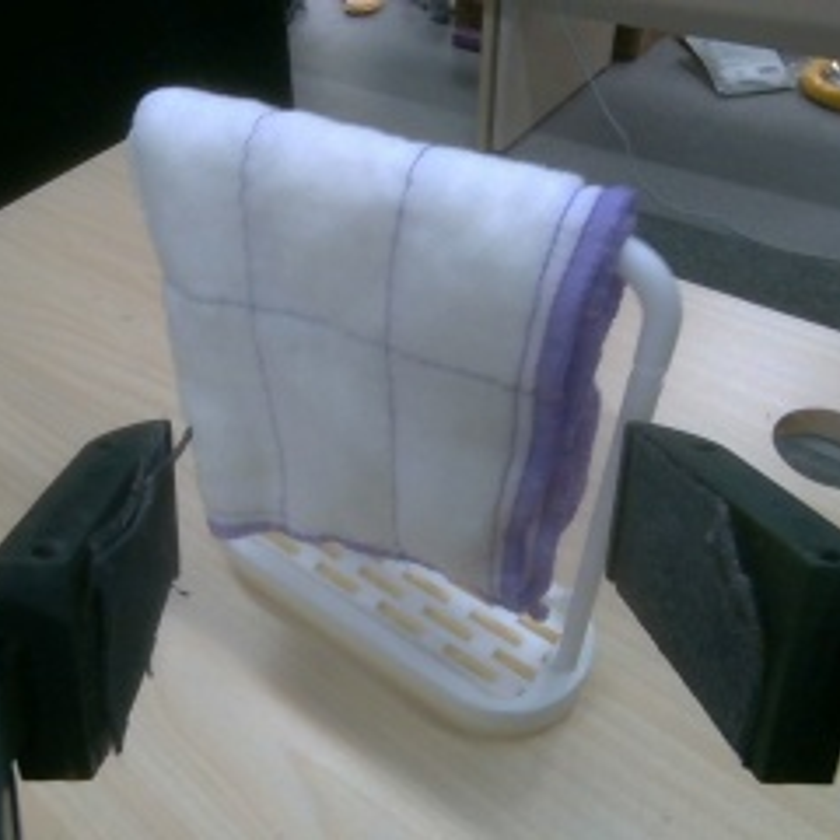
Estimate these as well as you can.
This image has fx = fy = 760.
Input: To pick up the cloth, how wide is it across? Report lengths in centimetres. Round it. Number only.
Output: 12
Input: Need the closer of the cloth and the purple stitched hem at pixel <589, 288> to the camera.
Output: purple stitched hem
Input: So how far is the purple stitched hem at pixel <589, 288> from the cloth at pixel <393, 288>? Report lengths in centimetres. Round it. Number only.
Output: 4
